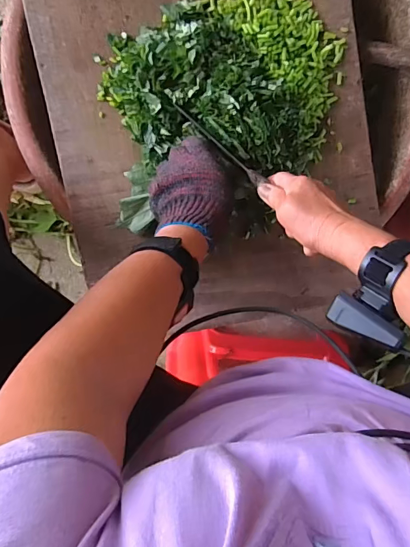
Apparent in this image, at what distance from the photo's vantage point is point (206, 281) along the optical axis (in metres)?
0.603

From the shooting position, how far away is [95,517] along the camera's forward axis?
20.9 centimetres

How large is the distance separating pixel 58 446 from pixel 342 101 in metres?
0.543

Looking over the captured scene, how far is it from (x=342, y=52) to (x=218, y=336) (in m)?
0.485

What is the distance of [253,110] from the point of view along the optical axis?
0.507 m

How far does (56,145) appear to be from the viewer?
0.581 meters

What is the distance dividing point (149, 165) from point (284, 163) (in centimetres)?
18.3

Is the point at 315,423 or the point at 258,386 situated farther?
the point at 258,386

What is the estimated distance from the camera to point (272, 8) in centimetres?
53.9

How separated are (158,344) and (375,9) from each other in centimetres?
63.2

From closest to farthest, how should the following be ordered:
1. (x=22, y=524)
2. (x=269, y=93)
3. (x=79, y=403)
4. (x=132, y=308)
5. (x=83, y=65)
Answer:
(x=22, y=524), (x=79, y=403), (x=132, y=308), (x=269, y=93), (x=83, y=65)

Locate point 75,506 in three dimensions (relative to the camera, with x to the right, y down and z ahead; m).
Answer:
(-0.059, 0.107, 0.206)

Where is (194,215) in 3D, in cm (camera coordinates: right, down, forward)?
(-1.1, -6.7, 47.4)

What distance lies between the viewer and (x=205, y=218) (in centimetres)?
47.4

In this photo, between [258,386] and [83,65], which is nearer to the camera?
[258,386]

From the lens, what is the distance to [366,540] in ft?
0.613

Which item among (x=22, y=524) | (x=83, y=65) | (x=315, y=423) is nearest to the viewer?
(x=22, y=524)

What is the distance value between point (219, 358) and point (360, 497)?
0.474 m

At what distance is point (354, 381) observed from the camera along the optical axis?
0.381m

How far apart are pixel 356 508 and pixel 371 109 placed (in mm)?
672

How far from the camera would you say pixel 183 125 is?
21.29 inches

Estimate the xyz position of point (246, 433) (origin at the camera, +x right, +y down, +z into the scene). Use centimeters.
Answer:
(3.0, 11.3, 30.2)

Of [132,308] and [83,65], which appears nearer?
[132,308]
